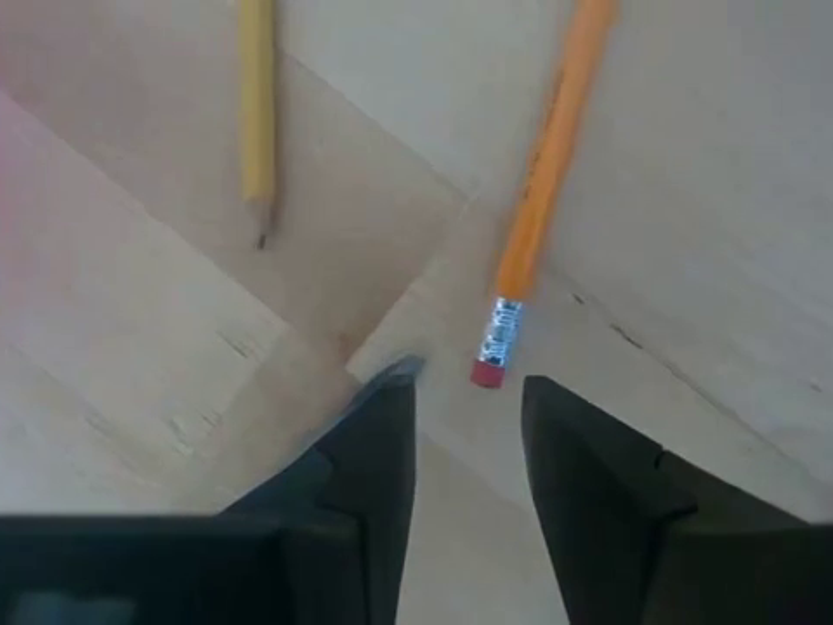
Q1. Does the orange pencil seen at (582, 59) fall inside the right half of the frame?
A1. yes

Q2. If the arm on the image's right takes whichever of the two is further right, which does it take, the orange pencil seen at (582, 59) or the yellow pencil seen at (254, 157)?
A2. the orange pencil

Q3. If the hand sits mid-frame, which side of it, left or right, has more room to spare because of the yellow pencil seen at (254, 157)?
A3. right

